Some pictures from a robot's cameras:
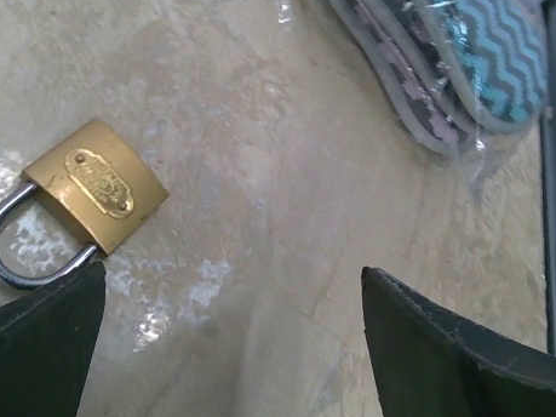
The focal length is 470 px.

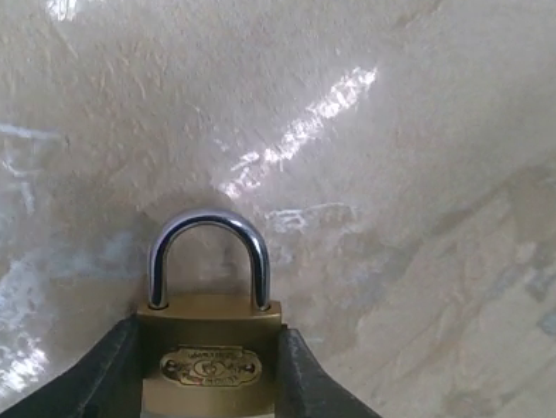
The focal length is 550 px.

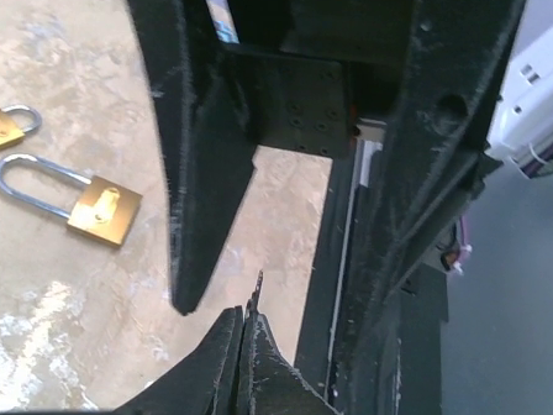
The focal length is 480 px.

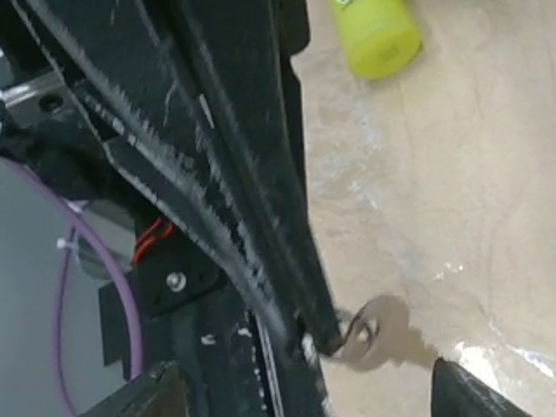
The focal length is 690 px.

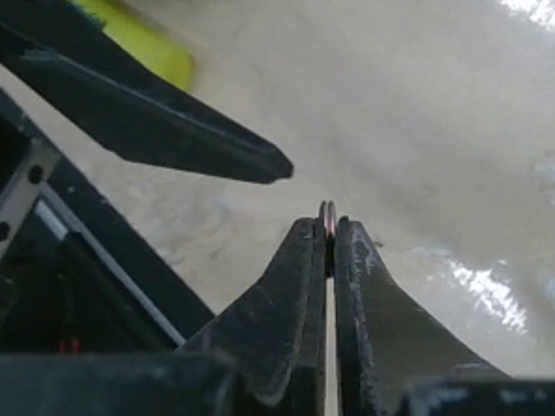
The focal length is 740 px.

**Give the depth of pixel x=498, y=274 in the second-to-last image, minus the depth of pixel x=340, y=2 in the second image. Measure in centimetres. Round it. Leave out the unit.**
22

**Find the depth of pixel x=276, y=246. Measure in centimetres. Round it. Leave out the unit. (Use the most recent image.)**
45

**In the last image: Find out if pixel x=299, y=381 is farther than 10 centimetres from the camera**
No.

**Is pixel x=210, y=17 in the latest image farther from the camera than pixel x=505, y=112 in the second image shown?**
Yes.

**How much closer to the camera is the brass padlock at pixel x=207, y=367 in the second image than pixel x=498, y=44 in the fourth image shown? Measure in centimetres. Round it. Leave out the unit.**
28

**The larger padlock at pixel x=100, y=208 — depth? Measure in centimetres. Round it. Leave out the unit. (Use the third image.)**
40

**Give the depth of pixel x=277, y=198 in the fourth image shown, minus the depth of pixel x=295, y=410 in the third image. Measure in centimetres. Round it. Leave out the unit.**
5

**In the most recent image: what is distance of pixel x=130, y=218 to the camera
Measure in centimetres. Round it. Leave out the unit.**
53

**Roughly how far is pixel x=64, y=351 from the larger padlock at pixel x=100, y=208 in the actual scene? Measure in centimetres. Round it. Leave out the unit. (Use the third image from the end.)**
12

